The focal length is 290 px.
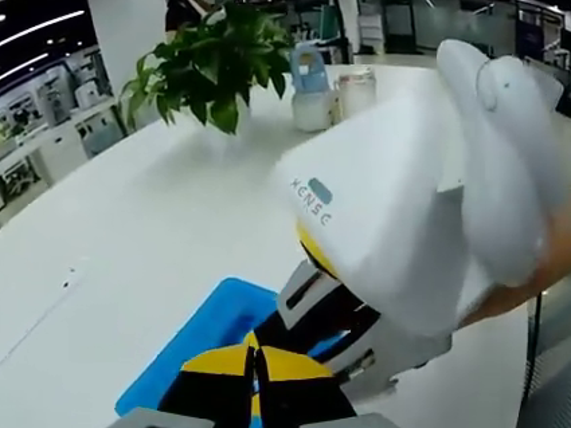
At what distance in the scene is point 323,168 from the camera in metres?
0.071

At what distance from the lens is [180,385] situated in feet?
0.224

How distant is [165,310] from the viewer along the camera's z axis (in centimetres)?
30.0

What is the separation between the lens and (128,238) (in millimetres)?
420

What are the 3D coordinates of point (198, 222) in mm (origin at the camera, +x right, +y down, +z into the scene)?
(-136, 13, 429)

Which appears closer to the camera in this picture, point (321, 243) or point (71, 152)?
point (321, 243)

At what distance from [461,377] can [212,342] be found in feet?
0.785

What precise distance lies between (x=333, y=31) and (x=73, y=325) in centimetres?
195.3

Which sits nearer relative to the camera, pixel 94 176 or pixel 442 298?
pixel 442 298

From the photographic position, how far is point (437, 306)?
6.2 centimetres

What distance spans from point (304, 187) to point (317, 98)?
1.869ft

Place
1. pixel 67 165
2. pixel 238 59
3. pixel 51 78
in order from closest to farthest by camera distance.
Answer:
pixel 238 59 → pixel 67 165 → pixel 51 78

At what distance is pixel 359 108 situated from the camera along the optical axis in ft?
1.842

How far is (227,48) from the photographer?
0.440 metres

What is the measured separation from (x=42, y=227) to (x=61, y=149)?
184.2cm

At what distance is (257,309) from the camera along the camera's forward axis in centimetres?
26.4

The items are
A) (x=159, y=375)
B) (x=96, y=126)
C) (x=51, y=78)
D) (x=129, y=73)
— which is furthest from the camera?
(x=51, y=78)

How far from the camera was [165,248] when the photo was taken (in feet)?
1.275

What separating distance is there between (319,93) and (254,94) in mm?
523

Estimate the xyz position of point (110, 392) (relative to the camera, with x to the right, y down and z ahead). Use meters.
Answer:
(-0.177, 0.192, 0.212)

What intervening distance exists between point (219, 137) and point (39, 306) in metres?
0.576

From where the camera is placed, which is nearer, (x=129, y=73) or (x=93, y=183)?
(x=93, y=183)

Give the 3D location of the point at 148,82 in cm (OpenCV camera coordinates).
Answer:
(-26.2, -25.7, 46.2)
